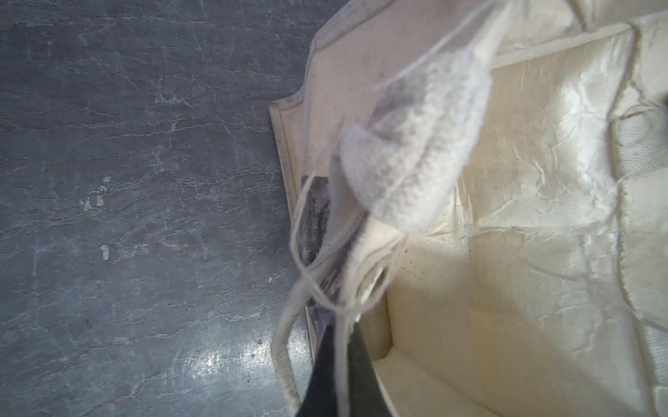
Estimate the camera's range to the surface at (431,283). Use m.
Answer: 0.290 meters, roughly.
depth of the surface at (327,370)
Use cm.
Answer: Roughly 7.0 centimeters.
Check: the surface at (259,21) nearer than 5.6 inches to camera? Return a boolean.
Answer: False
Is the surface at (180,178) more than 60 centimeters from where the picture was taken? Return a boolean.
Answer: False
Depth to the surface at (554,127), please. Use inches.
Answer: I'd estimate 6.6 inches.
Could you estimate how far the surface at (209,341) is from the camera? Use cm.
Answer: About 25.4 centimeters.
